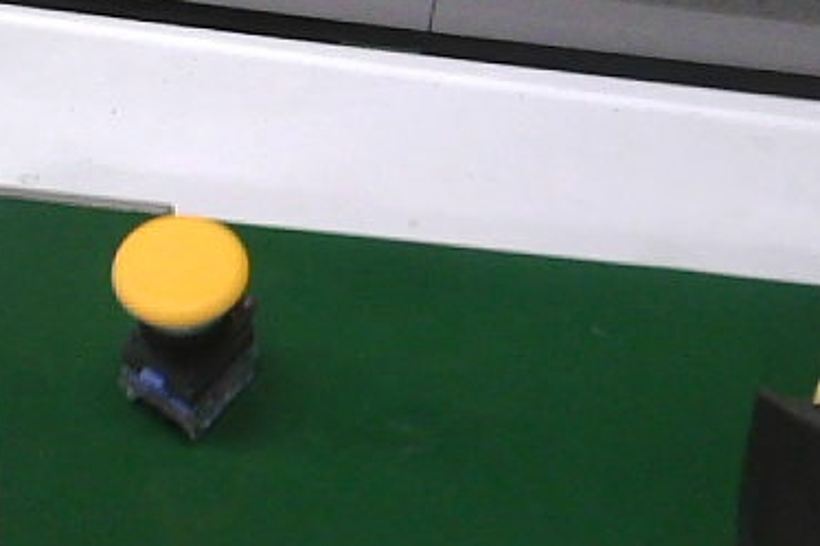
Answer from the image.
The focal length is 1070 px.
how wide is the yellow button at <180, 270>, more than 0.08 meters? no
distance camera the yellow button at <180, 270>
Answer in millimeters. 307
